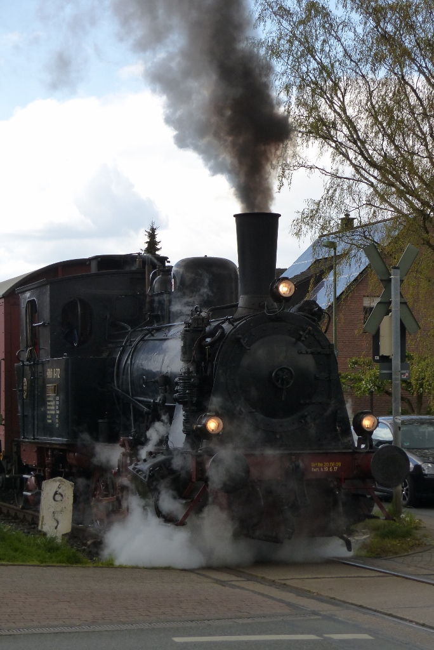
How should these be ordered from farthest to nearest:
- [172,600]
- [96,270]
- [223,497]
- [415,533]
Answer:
[96,270], [415,533], [223,497], [172,600]

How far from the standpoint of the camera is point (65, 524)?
1004 cm

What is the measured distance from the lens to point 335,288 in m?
20.4

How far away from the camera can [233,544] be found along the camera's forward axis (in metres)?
8.56

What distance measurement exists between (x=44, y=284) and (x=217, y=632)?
23.2 ft

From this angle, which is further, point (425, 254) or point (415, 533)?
point (425, 254)

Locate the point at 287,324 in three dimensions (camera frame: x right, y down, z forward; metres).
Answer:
(0.70, -0.01, 8.85)

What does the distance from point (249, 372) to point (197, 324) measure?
0.74 metres

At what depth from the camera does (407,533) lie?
946 centimetres

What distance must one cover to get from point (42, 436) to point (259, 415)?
4.58 m

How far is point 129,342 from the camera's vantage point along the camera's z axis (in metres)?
11.3

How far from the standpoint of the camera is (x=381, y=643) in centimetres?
550

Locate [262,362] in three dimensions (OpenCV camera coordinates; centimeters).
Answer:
(44, 37, 868)

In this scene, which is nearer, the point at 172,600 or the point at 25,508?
the point at 172,600

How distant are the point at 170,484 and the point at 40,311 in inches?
177

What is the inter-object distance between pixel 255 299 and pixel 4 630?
4.33m

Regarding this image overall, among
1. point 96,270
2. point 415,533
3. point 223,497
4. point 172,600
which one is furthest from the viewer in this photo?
point 96,270

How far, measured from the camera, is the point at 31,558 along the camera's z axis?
8953mm

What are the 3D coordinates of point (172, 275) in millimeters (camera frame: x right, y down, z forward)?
(-539, -601, 10688)

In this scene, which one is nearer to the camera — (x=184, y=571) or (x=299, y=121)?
(x=184, y=571)

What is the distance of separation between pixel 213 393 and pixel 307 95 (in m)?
7.32

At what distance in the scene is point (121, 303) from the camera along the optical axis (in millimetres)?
12000

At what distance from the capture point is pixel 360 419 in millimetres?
8977
